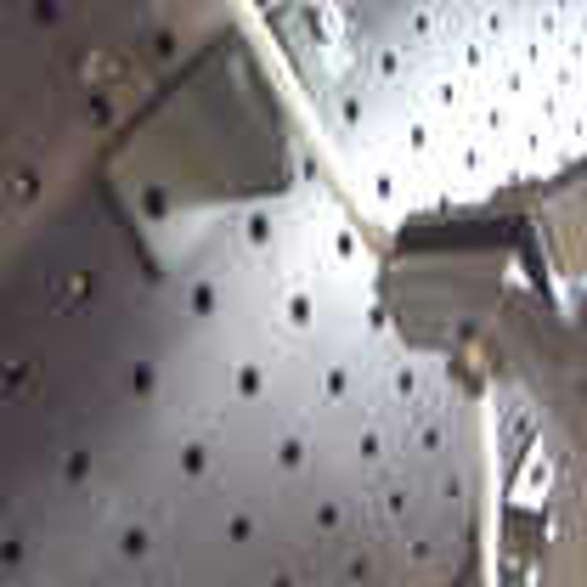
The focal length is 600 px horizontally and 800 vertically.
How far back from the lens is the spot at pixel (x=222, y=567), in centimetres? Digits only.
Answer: 17
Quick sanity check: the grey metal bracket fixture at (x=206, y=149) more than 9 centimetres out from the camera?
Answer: yes
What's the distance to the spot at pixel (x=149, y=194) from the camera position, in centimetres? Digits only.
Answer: 17
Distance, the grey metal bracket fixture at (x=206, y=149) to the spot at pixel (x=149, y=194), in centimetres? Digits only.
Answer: 2
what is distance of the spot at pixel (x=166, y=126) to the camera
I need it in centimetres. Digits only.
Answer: 15
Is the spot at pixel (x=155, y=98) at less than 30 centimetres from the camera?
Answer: yes
